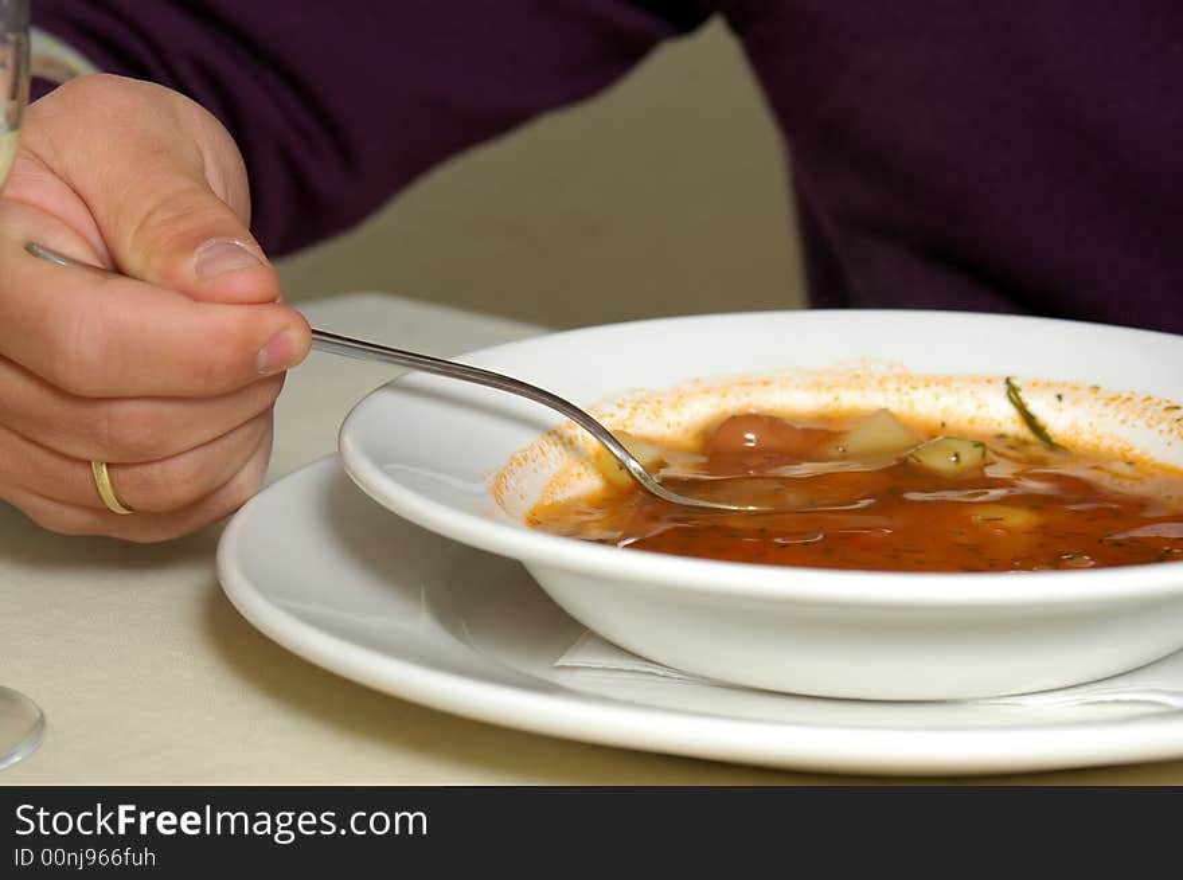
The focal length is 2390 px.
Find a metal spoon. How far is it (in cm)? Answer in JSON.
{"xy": [476, 376], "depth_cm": 50.3}
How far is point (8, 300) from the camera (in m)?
0.48
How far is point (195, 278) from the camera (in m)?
0.47
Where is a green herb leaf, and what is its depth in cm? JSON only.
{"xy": [1029, 415], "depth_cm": 55.9}
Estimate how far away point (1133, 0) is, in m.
0.71
